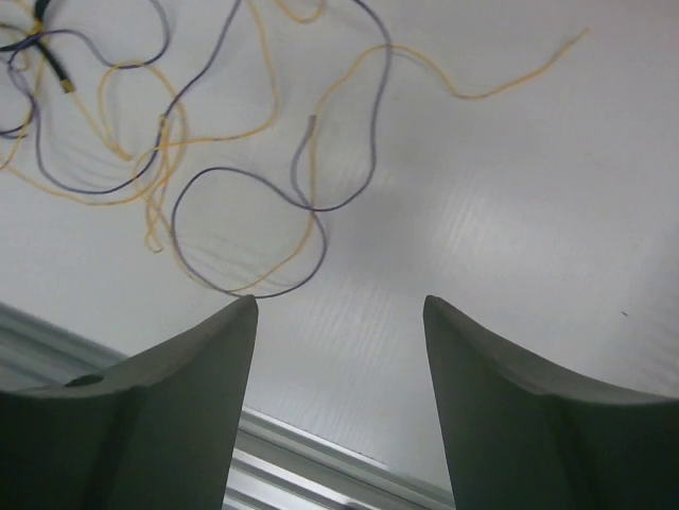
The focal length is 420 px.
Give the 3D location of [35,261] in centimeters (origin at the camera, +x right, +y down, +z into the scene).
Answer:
(-24.8, 0.1, 33.2)

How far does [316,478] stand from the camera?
1.109ft

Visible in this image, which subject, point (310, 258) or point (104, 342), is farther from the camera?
point (104, 342)

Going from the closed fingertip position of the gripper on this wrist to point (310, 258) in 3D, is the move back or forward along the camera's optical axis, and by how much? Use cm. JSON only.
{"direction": "forward", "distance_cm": 15.1}

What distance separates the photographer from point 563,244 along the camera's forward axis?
276mm

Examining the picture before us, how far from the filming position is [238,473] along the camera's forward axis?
347 mm

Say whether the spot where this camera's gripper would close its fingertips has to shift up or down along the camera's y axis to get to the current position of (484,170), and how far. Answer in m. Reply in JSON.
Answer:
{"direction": "up", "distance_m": 0.077}

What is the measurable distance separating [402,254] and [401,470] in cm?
17.3

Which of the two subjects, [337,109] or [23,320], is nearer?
[337,109]

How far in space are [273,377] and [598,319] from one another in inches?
9.45

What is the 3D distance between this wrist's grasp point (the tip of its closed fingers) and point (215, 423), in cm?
6.0

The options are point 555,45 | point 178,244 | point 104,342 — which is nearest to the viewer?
point 555,45

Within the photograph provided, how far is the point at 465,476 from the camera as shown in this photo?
0.328ft

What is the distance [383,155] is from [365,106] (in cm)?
3.4

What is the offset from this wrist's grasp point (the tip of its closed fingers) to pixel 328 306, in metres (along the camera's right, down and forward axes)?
(-0.008, 0.016, 0.157)

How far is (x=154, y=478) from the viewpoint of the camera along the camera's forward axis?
0.073m

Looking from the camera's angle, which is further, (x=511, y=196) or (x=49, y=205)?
(x=49, y=205)

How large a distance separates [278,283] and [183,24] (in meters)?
0.190

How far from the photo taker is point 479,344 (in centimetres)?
9.8

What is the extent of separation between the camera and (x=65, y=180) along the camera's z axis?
31.4 centimetres

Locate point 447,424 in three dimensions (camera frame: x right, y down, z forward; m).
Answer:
(0.030, 0.046, 0.117)

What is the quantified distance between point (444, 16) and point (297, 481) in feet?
1.184

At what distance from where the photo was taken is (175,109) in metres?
0.292

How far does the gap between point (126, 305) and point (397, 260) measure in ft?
0.712

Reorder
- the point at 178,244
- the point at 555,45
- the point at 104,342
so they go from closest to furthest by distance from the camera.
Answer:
the point at 555,45 < the point at 178,244 < the point at 104,342

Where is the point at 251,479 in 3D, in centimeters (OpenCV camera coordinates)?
(-7.5, 18.4, 34.6)

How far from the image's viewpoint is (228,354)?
0.114m
